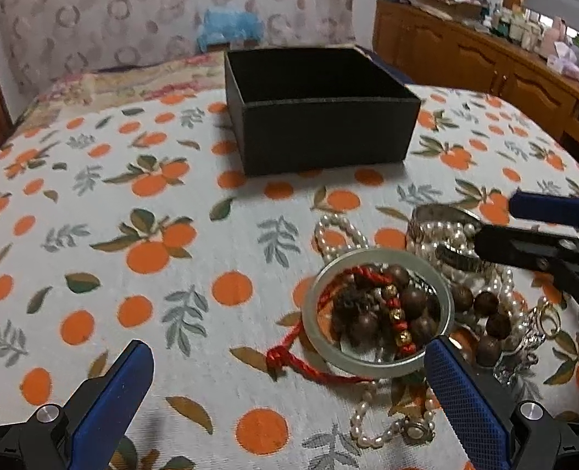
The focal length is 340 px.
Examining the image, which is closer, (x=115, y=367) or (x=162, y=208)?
(x=115, y=367)

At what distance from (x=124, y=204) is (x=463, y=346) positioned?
224 millimetres

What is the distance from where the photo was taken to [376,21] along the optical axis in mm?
1936

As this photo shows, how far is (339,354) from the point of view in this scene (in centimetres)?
13.2

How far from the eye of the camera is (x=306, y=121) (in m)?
0.208

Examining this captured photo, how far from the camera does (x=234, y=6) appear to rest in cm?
168.5

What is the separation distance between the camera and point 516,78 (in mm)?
1097

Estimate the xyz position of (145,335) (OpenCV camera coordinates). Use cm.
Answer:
(-7.0, 4.8, 14.9)

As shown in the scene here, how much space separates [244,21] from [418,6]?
1.035m

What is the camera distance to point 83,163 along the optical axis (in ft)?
0.803

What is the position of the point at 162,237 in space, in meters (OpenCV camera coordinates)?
(-0.075, 0.001, 0.192)

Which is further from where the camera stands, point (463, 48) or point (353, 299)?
point (463, 48)

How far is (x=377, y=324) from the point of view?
0.146 meters

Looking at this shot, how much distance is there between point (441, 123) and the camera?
1.035ft

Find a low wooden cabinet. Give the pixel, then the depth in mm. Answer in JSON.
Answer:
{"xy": [510, 75], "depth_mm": 1125}

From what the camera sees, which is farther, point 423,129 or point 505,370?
point 423,129

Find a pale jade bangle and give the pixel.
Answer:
(377,309)

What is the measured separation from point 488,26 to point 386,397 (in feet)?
6.363

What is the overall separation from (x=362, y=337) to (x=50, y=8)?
88.84 inches
